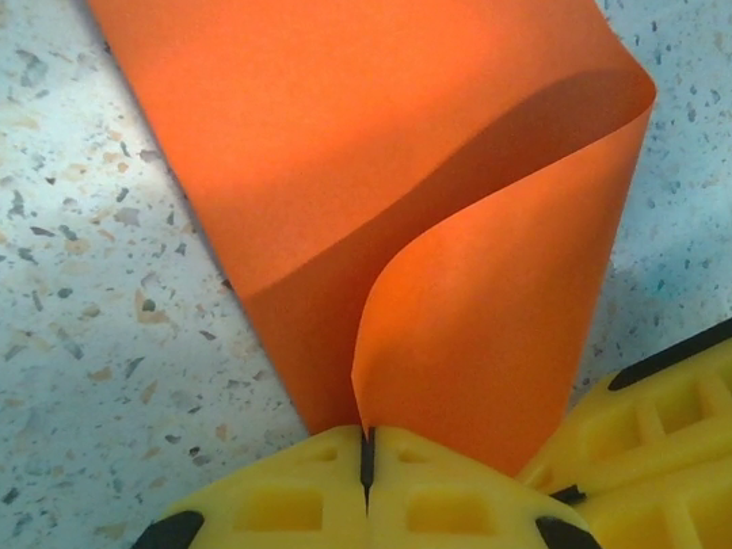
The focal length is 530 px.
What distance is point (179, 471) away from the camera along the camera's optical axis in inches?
3.36

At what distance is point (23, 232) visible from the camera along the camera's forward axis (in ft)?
0.248

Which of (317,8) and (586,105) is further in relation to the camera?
(586,105)

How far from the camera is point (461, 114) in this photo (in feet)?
0.330

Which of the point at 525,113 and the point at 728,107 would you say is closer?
the point at 525,113

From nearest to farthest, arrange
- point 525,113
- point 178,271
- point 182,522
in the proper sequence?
point 182,522 → point 178,271 → point 525,113

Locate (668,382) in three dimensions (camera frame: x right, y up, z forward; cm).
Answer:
(5.1, -1.8, 9.0)

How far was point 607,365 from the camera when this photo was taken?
11.9 cm

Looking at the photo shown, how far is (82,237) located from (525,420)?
87 millimetres

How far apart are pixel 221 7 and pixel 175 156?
0.083 feet

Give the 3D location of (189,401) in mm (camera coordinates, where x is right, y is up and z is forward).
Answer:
(-29, -21, 85)

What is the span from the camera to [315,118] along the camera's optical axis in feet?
0.294

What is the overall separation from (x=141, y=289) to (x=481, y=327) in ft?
0.199

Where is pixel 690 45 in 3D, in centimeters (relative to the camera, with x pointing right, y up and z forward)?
(7.8, 5.5, 12.5)

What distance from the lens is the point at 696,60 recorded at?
4.95 inches

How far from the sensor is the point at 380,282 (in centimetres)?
9.4

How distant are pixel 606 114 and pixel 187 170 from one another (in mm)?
89

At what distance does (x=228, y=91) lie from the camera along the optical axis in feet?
0.275

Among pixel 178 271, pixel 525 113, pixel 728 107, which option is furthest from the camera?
pixel 728 107

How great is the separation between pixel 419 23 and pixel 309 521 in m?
0.085

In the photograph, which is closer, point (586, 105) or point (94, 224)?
point (94, 224)

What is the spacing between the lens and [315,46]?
8.9 cm
